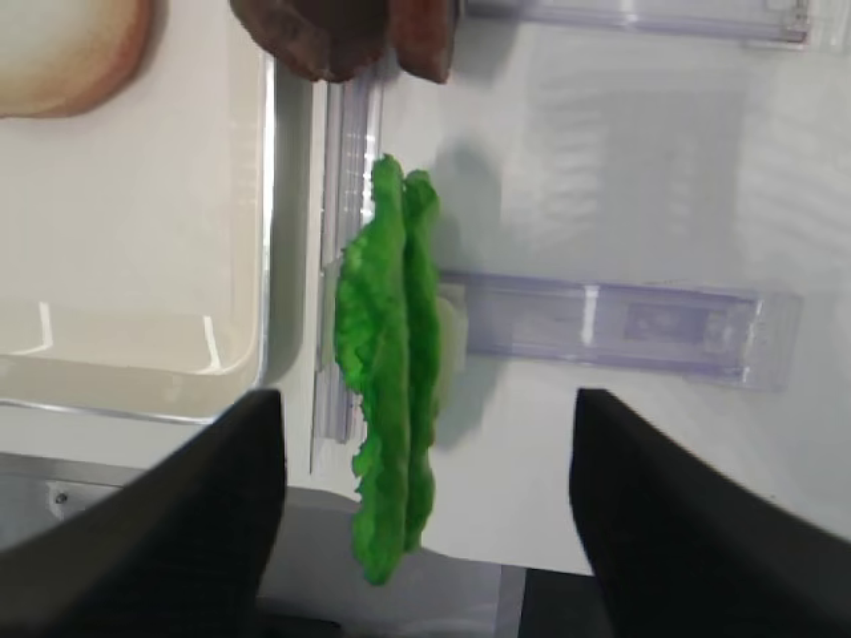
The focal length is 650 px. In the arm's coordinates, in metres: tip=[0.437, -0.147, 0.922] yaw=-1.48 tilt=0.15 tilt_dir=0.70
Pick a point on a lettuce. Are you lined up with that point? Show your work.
Lettuce: pixel (391, 360)
Going straight down, the gripper lands at: (442, 346)
Offset right in the picture ≈ -0.010 m
Offset up in the picture ≈ 0.006 m (measured in the arm's xy plane; from this camera angle, the point appears below the landing spot)
Picture right, in the arm's axes = (cos(yaw), sin(yaw)) = (cos(-1.48), sin(-1.48)) = (0.091, -0.996)
Picture up, in the arm's axes = (-sin(yaw), cos(yaw)) = (0.996, 0.091)
Move = offset right * picture right + offset up * picture up = -0.010 * (0.091, -0.996) + 0.006 * (0.996, 0.091) = (0.005, 0.011) m
Target = tip + move = (0.437, -0.147) + (0.005, 0.011) = (0.442, -0.136) m
Length of the move = sqrt(0.005^2 + 0.011^2) = 0.012 m
Lined up (within 0.02 m)? 0.012 < 0.02, so yes
